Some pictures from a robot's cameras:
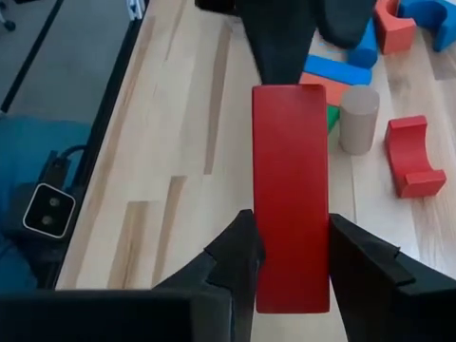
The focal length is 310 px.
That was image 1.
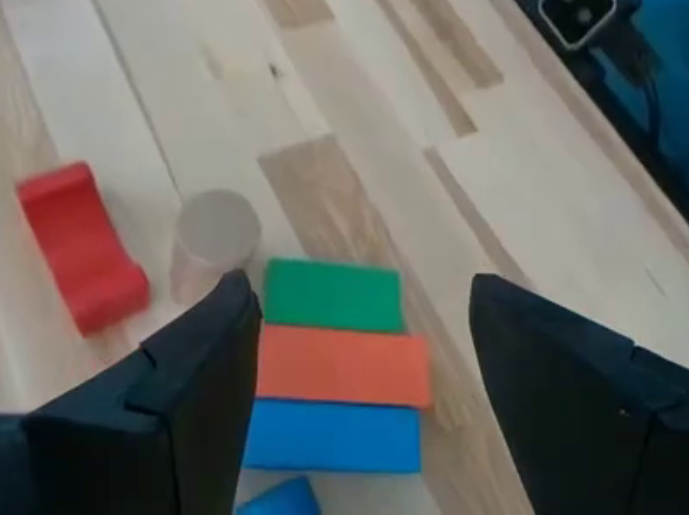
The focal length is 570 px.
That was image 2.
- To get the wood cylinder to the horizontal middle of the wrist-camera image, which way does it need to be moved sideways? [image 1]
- left
